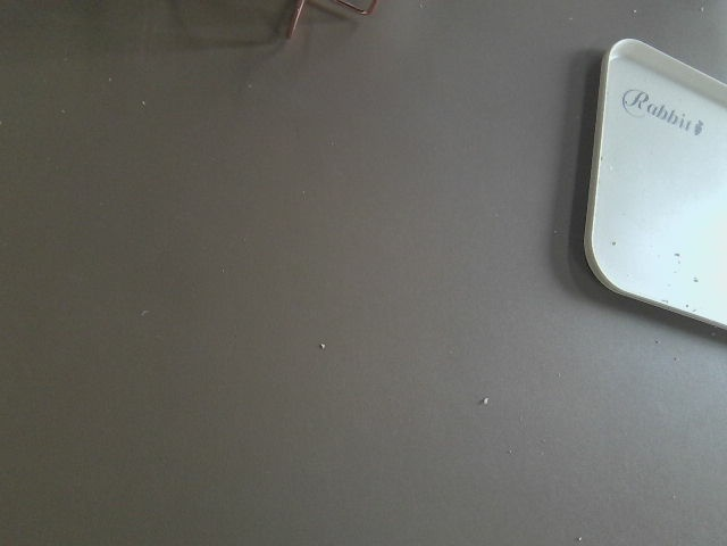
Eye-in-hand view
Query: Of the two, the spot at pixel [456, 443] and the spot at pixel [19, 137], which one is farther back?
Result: the spot at pixel [456, 443]
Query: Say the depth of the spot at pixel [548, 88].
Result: approx. 16.2 in
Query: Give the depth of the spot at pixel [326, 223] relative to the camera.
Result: approx. 12.9 in
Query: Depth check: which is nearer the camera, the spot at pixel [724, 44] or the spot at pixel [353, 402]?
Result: the spot at pixel [353, 402]
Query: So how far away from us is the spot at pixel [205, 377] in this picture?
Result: approx. 11.3 in
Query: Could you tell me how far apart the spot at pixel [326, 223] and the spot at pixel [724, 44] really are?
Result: approx. 17.3 in
